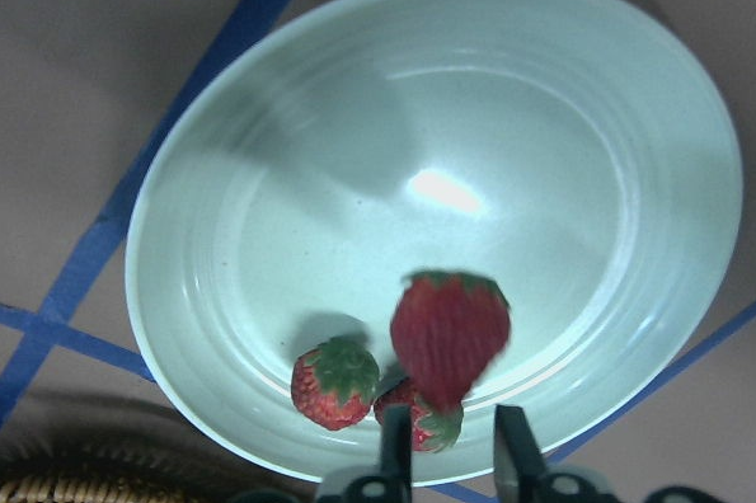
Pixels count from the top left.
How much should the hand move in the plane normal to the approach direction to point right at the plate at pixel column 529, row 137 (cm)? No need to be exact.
2 centimetres to the right, 8 centimetres up.
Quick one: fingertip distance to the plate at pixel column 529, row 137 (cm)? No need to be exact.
9 centimetres.
